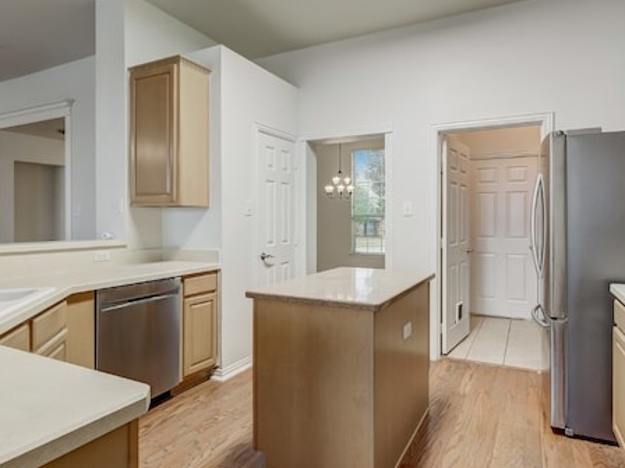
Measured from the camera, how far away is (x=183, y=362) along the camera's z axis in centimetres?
293

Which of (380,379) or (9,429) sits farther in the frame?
(380,379)

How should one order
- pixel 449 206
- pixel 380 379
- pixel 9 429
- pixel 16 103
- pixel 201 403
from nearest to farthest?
pixel 9 429 → pixel 380 379 → pixel 201 403 → pixel 449 206 → pixel 16 103

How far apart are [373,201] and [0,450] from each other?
6.12 meters

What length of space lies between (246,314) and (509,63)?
3.01 metres

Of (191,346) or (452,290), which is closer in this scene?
(191,346)

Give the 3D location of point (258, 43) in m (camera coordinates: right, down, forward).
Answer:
(-0.53, -1.90, 3.99)

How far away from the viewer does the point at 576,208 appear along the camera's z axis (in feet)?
6.91

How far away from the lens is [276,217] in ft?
12.7

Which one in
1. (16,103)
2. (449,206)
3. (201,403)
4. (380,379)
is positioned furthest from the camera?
(16,103)

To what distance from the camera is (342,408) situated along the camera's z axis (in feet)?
5.81

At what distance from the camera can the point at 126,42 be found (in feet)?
10.2

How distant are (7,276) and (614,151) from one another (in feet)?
11.5

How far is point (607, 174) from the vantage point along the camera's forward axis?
6.65 ft

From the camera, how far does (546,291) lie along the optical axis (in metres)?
2.34

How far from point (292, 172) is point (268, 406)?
2.57 meters

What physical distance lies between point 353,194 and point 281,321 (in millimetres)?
4913

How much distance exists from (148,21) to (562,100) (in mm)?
3325

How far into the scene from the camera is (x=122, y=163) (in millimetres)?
3217

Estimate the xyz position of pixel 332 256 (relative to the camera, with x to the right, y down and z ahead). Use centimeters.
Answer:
(36, 38, 684)

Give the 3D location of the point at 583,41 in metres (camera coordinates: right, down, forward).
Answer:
(2.04, -1.45, 2.85)

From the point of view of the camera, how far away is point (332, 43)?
392 centimetres

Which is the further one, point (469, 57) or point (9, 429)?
point (469, 57)
